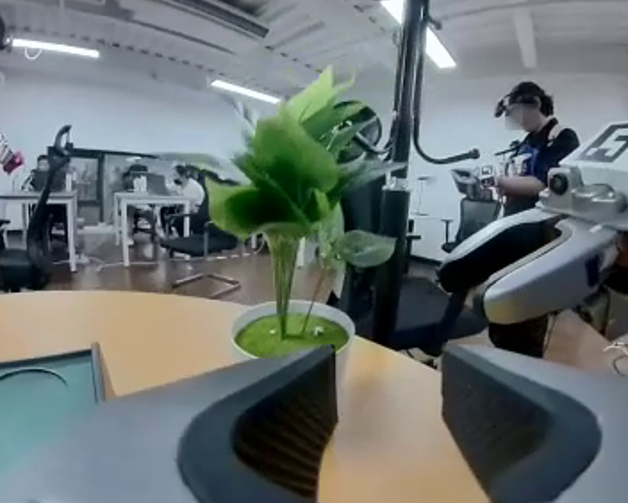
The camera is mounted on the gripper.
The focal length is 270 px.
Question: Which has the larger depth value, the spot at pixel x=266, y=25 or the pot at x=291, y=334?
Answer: I'd go with the spot at pixel x=266, y=25.

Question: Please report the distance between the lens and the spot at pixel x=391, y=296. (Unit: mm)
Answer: I'd estimate 492 mm.

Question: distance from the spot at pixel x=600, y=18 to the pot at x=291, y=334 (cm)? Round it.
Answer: Around 364 cm, point to point.

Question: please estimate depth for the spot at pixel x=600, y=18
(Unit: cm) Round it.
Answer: The depth is 104 cm.

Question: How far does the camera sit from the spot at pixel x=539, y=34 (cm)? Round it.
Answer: Around 171 cm.

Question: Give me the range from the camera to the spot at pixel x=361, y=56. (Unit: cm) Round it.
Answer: Maybe 324 cm.

